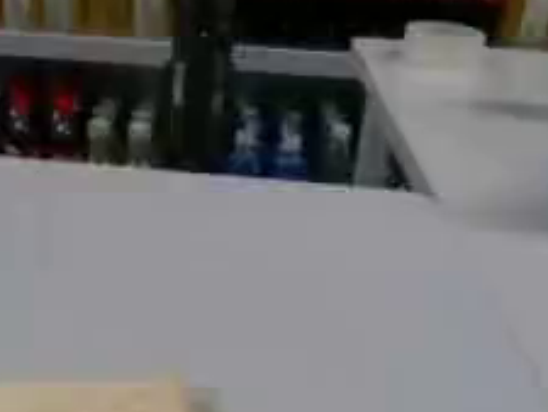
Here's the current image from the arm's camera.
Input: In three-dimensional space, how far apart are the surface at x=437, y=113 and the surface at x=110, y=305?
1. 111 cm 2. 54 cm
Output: 2.
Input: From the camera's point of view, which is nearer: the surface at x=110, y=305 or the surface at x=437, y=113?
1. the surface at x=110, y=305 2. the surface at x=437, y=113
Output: 1.
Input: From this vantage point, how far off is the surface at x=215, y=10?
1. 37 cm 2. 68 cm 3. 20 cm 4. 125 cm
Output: 4.
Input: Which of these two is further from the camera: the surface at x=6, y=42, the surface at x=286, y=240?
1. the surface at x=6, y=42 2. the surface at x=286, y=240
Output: 1.
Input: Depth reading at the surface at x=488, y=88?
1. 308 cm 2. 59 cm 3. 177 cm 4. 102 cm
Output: 4.
